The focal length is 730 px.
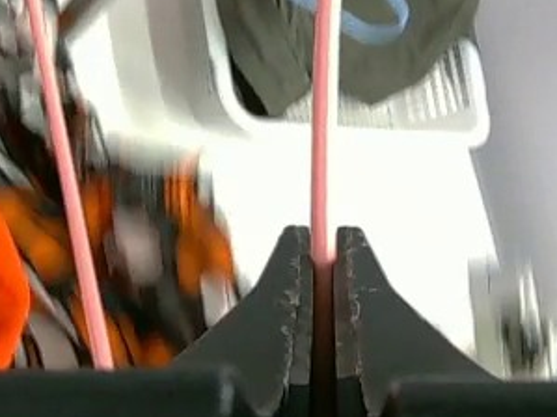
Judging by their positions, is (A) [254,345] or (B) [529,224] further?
(B) [529,224]

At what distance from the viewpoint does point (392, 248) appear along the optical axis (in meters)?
0.795

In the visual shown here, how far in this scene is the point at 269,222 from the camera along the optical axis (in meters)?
0.700

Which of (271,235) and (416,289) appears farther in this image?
(416,289)

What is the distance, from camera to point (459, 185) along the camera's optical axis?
2.927 ft

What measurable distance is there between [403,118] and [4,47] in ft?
1.468

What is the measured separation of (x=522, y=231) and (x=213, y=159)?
480mm

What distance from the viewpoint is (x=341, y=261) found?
0.119 m

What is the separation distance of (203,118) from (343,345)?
0.603 metres

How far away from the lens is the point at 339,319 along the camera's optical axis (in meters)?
0.096

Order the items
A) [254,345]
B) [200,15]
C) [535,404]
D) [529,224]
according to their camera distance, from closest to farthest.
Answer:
[535,404] → [254,345] → [200,15] → [529,224]

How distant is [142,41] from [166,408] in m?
0.650

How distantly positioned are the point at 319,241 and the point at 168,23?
58.5 centimetres

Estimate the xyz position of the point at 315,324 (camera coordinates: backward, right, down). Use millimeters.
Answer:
(-97, 5, 15)

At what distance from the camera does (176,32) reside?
2.227 ft

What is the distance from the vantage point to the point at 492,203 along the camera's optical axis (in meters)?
0.930

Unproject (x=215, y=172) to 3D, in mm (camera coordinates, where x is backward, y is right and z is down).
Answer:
(-674, -59, -36)

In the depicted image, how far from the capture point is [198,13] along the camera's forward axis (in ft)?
1.956

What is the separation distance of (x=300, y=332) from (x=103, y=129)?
54.0 centimetres

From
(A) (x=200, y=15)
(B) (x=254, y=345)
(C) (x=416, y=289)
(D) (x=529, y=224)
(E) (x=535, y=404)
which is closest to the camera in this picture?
(E) (x=535, y=404)

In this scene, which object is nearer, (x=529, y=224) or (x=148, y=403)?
(x=148, y=403)

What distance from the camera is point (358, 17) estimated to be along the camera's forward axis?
0.745 metres

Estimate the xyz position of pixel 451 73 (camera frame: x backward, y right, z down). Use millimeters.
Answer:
(-811, 195, -156)
